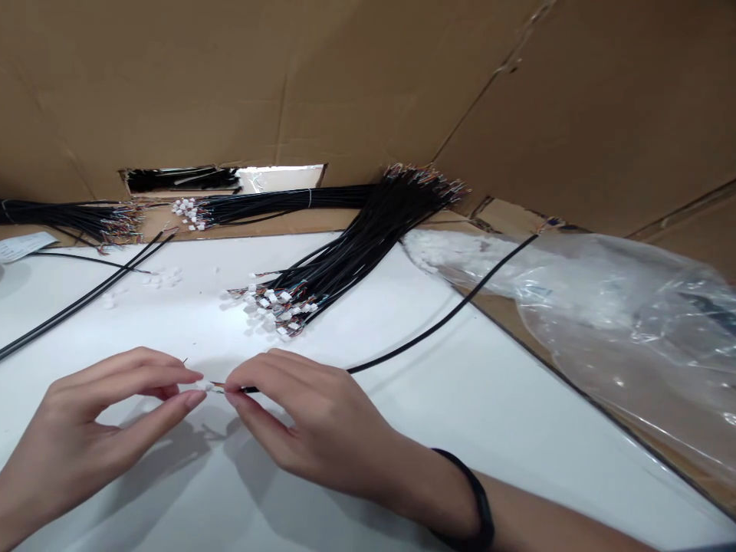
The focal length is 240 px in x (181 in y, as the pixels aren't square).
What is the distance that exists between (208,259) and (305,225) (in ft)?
0.675

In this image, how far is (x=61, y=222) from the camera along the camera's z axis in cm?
22.4

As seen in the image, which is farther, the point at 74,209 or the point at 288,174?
the point at 288,174

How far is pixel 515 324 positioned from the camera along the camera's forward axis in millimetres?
399

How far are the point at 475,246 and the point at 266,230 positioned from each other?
0.331m

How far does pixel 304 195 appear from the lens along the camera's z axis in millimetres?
471

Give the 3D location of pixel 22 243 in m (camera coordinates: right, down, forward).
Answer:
(-0.483, -0.069, 0.177)

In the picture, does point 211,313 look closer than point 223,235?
Yes

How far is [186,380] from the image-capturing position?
0.124 metres

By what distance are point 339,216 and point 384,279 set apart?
20.4 cm

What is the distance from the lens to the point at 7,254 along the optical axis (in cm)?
16.0

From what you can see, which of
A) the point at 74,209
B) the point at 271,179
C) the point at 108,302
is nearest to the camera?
the point at 108,302

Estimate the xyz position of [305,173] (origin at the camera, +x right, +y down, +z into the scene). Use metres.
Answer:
(-0.150, -0.368, 0.659)

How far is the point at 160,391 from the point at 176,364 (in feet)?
0.115

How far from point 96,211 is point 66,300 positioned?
0.221 meters

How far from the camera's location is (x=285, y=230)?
1.384 ft

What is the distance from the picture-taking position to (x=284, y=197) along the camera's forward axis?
0.447 metres

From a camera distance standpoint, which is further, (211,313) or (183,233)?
(183,233)

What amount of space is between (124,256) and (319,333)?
1.027 feet

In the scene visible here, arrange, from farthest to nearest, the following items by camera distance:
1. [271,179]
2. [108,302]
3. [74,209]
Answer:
[271,179] > [74,209] > [108,302]

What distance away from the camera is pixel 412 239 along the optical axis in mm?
487

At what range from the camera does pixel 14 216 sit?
0.185m

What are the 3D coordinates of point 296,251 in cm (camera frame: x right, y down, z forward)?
(-10.3, -5.3, 39.1)
